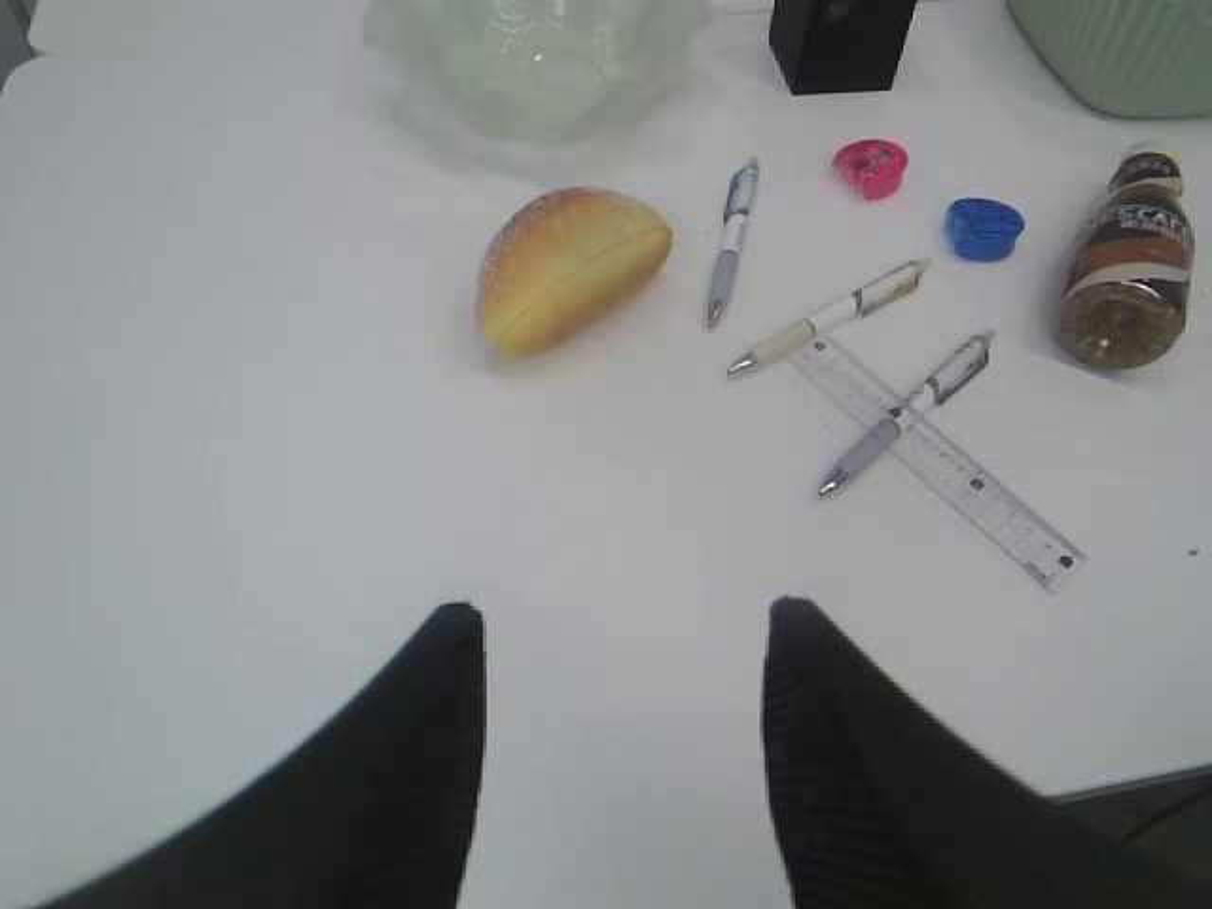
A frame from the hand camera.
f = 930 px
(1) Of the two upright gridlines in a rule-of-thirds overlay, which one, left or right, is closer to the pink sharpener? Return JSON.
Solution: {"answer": "right"}
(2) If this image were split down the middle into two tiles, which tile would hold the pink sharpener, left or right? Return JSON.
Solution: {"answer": "right"}
